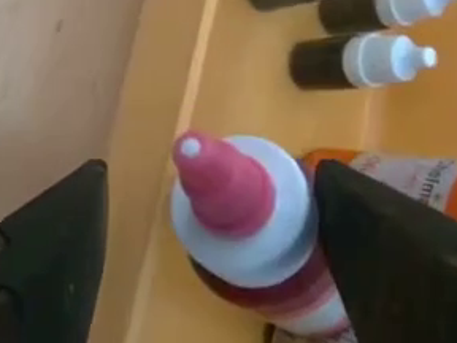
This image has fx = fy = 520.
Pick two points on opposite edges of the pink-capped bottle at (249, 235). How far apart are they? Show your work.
Actual size ≈ 2.4 cm
Endpoints: (189, 252), (314, 217)
Size in the image = √((314 − 189)² + (252 − 217)²) = 130 px
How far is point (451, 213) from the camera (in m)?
0.131
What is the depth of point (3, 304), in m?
0.056
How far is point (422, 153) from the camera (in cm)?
19.3
